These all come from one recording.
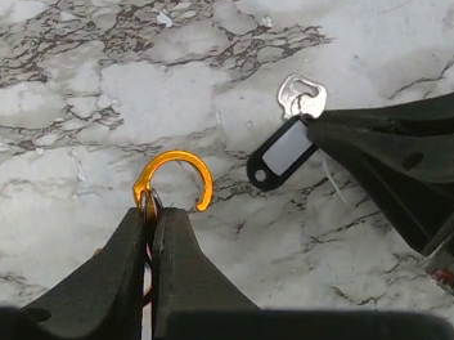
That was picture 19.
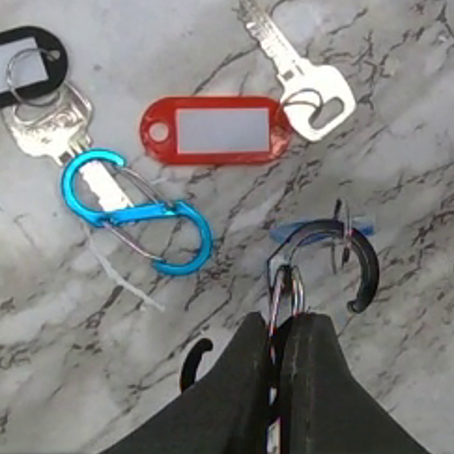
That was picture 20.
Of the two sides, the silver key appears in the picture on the right.
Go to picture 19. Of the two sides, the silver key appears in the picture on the right.
